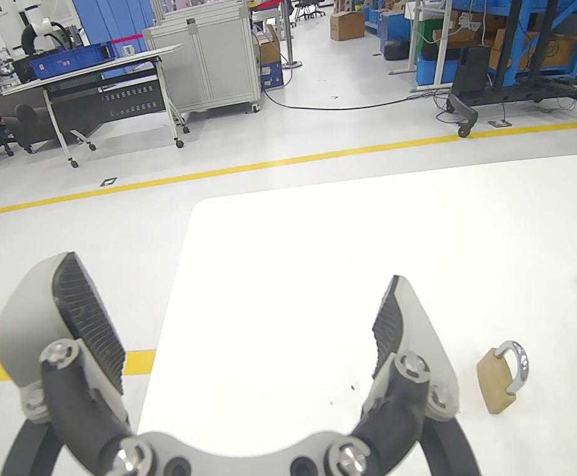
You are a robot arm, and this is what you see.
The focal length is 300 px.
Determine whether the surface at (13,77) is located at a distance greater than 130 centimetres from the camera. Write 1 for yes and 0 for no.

1

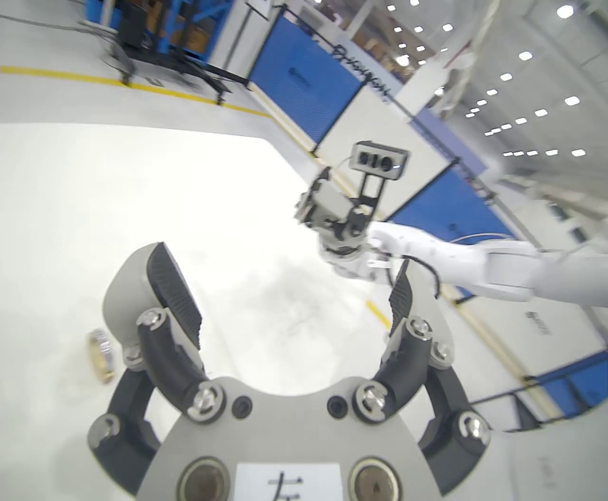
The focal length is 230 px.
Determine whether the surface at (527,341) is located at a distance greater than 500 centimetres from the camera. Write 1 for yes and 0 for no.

0

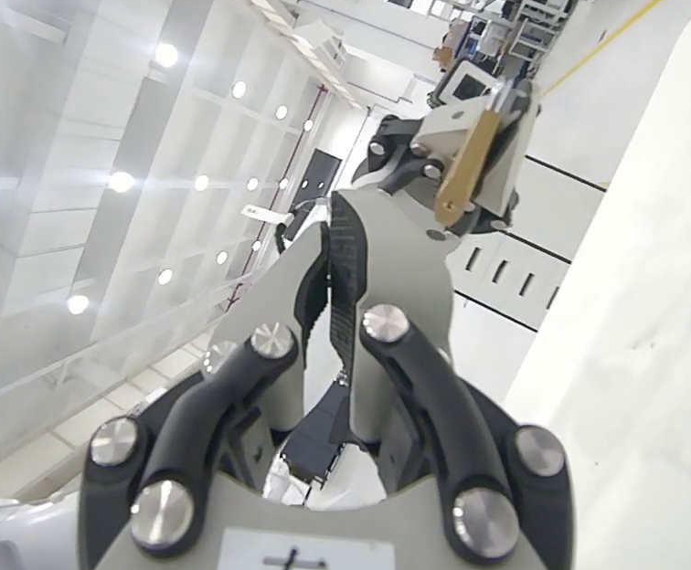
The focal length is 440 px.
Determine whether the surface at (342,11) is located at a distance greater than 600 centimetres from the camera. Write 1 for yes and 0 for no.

0

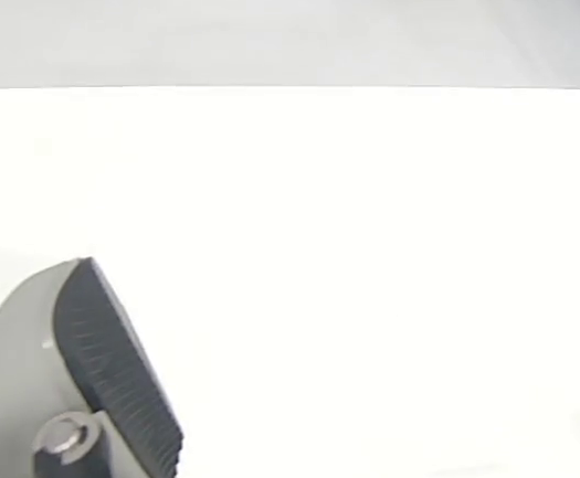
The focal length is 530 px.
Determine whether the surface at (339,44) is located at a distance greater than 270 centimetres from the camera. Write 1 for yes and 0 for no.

0

